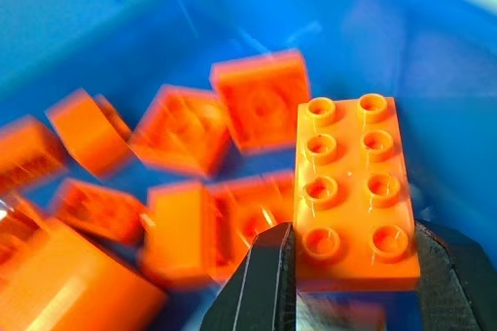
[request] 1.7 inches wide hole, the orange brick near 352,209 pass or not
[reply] Yes.
